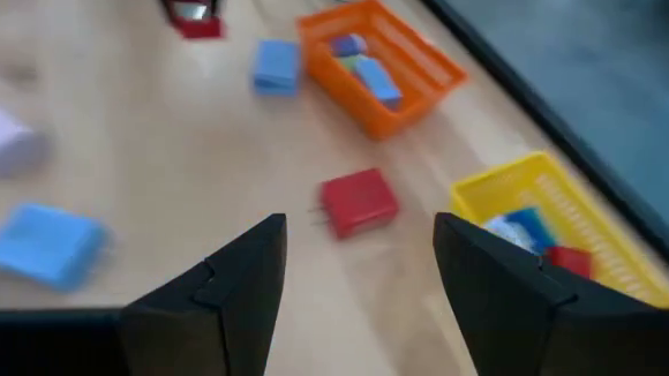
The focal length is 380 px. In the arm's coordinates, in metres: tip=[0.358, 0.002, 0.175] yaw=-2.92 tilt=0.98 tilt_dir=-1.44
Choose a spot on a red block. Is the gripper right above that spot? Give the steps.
Red block: at (358, 197)
Where the gripper would land: (308, 348)
Offset right in the image ~ 0.035 m
Offset up in the image ~ 0.110 m
Image right, in the arm's axes = (cos(yaw), sin(yaw)) = (cos(-2.92), sin(-2.92)) = (-0.976, -0.220)
Image up, in the arm's axes = (-sin(yaw), cos(yaw)) = (0.220, -0.976)
Move = offset right * image right + offset up * image up = 0.035 * (-0.976, -0.220) + 0.110 * (0.220, -0.976) = (-0.010, -0.115) m
Goal = tip + move = (0.358, 0.002) + (-0.010, -0.115) = (0.348, -0.113) m
Length of the move = sqrt((-0.010)**2 + (-0.115)**2) = 0.115 m
Lined up (within 0.02 m)? 0.115 >= 0.02, so no
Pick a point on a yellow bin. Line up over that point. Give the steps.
Yellow bin: at (530, 183)
Where the gripper would land: (308, 348)
Offset right in the image ~ 0.199 m
Offset up in the image ~ 0.140 m
Image right, in the arm's axes = (cos(yaw), sin(yaw)) = (cos(-2.92), sin(-2.92)) = (-0.976, -0.220)
Image up, in the arm's axes = (-sin(yaw), cos(yaw)) = (0.220, -0.976)
Move = offset right * image right + offset up * image up = 0.199 * (-0.976, -0.220) + 0.140 * (0.220, -0.976) = (-0.163, -0.180) m
Goal = tip + move = (0.358, 0.002) + (-0.163, -0.180) = (0.195, -0.178) m
Length of the move = sqrt((-0.163)**2 + (-0.180)**2) = 0.243 m
Already lined up (within 0.02 m)? 0.243 >= 0.02, so no
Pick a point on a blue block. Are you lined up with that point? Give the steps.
Blue block: at (47, 242)
Where the gripper would land: (308, 348)
Offset right in the image ~ -0.181 m
Offset up in the image ~ 0.054 m
Image right, in the arm's axes = (cos(yaw), sin(yaw)) = (cos(-2.92), sin(-2.92)) = (-0.976, -0.220)
Image up, in the arm's axes = (-sin(yaw), cos(yaw)) = (0.220, -0.976)
Move = offset right * image right + offset up * image up = -0.181 * (-0.976, -0.220) + 0.054 * (0.220, -0.976) = (0.189, -0.013) m
Goal = tip + move = (0.358, 0.002) + (0.189, -0.013) = (0.547, -0.011) m
Length of the move = sqrt(0.189**2 + (-0.013)**2) = 0.189 m
Lined up (within 0.02 m)? 0.189 >= 0.02, so no
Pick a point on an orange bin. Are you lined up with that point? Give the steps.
Orange bin: at (425, 74)
Where the gripper would land: (308, 348)
Offset right in the image ~ 0.116 m
Offset up in the image ~ 0.273 m
Image right, in the arm's axes = (cos(yaw), sin(yaw)) = (cos(-2.92), sin(-2.92)) = (-0.976, -0.220)
Image up, in the arm's axes = (-sin(yaw), cos(yaw)) = (0.220, -0.976)
Move = offset right * image right + offset up * image up = 0.116 * (-0.976, -0.220) + 0.273 * (0.220, -0.976) = (-0.053, -0.292) m
Goal = tip + move = (0.358, 0.002) + (-0.053, -0.292) = (0.305, -0.290) m
Length of the move = sqrt((-0.053)**2 + (-0.292)**2) = 0.297 m
Lined up (within 0.02 m)? 0.297 >= 0.02, so no
